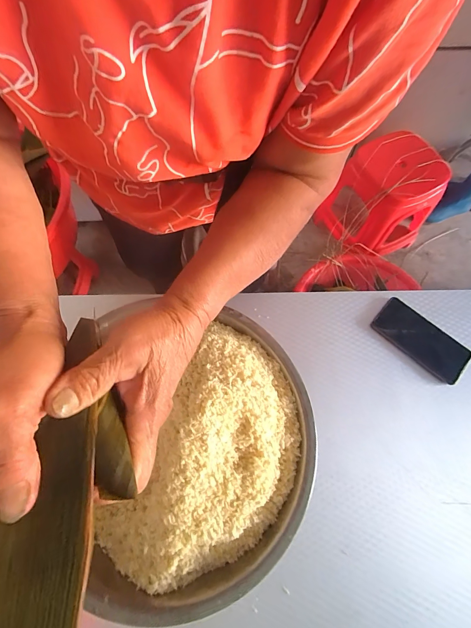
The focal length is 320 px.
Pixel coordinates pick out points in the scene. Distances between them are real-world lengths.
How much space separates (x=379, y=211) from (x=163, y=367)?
42.87 inches

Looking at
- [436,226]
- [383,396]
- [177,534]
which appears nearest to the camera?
[177,534]

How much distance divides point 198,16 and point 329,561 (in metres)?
0.607

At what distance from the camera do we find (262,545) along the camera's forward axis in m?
0.392

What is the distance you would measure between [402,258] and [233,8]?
4.313 ft

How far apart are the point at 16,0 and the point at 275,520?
0.510 meters

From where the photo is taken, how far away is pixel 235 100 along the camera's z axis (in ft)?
0.656

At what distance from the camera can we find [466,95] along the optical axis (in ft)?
3.260

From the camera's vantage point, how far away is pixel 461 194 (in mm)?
1222

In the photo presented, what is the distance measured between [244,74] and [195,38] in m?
0.037

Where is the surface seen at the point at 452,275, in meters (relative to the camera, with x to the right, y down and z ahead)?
(0.823, -0.146, 1.206)

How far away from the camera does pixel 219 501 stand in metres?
0.380

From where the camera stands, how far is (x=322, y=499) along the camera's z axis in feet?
1.602

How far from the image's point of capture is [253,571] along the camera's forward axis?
1.231ft

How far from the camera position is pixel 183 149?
234 millimetres

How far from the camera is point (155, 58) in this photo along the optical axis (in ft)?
0.559

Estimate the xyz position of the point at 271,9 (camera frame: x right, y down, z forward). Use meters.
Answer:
(0.017, -0.148, 0.152)

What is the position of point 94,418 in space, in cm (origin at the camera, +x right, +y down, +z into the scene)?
(-8.2, 6.0, 18.4)

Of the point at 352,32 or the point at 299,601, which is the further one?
the point at 299,601

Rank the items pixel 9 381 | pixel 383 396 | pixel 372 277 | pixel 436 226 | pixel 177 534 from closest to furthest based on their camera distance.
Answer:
pixel 9 381
pixel 177 534
pixel 383 396
pixel 372 277
pixel 436 226

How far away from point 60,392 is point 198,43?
0.196 m

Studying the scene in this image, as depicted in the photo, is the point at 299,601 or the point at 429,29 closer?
the point at 429,29

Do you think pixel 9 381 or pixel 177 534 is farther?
pixel 177 534
